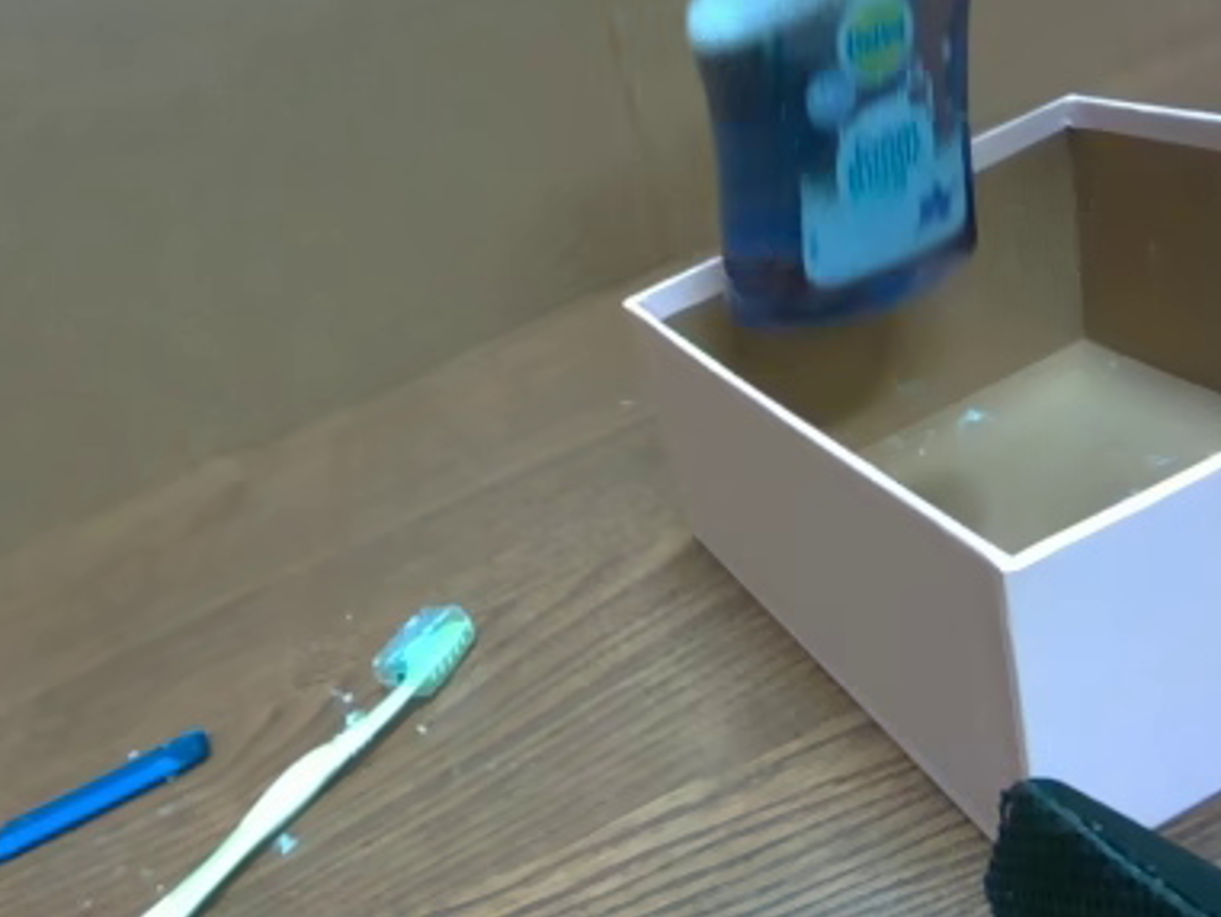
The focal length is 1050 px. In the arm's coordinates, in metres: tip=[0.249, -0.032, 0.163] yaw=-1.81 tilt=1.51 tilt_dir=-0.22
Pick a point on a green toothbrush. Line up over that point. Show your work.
Green toothbrush: at (418, 655)
Where the gripper would land: below the picture
Gap right in the picture ≈ -0.085 m
Gap up in the picture ≈ 0.229 m
Picture right, in the arm's axes = (cos(yaw), sin(yaw)) = (cos(-1.81), sin(-1.81)) = (-0.237, -0.972)
Picture up, in the arm's axes = (-sin(yaw), cos(yaw)) = (0.972, -0.237)
Move = gap right × picture right + gap up × picture up = -0.085 × (-0.237, -0.972) + 0.229 × (0.972, -0.237) = (0.243, 0.028) m
New position = tip + move = (0.249, -0.032) + (0.243, 0.028) = (0.492, -0.004) m
Distance to move = √(0.243² + 0.028²) = 0.245 m
Lined up already (within 0.02 m)? 0.245 ≥ 0.02, so no
